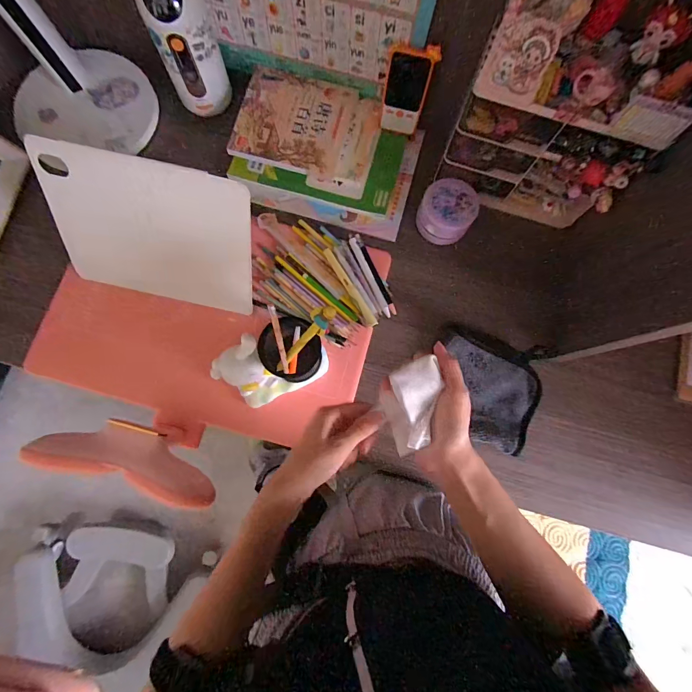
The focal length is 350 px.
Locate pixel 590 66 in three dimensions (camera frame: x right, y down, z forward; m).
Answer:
(0.273, -0.313, 0.395)

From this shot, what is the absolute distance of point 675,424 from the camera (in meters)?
0.538

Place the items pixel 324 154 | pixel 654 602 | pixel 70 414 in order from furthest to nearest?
1. pixel 70 414
2. pixel 654 602
3. pixel 324 154

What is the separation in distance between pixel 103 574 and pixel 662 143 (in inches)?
63.97

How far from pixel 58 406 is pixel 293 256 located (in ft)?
4.530

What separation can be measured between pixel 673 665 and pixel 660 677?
3.6 centimetres

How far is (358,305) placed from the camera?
51.8cm

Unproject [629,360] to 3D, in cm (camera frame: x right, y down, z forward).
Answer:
(42.8, 2.1, 53.4)

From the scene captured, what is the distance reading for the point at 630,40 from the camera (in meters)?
0.388

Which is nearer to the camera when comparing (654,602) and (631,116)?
(631,116)

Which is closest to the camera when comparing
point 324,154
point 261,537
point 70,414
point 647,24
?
point 261,537

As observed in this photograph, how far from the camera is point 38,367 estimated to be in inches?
20.44

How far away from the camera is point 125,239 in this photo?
48.2 cm

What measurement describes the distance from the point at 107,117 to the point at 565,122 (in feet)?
2.211

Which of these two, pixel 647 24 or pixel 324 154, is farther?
pixel 324 154

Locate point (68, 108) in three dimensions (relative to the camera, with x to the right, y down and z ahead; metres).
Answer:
(-0.451, -0.386, 0.575)

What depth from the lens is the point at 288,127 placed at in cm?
54.5

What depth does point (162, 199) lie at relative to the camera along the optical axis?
1.427 ft

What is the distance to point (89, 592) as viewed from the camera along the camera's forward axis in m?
1.078

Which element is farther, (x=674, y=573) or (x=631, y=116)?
(x=674, y=573)

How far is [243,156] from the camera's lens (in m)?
0.546

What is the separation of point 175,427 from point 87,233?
289 millimetres

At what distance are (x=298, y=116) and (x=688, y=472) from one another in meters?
0.800
